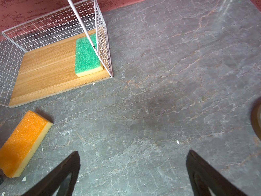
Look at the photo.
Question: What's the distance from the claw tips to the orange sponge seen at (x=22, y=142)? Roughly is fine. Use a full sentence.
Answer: The orange sponge seen at (x=22, y=142) sits 0.29m from the gripper's fingertips.

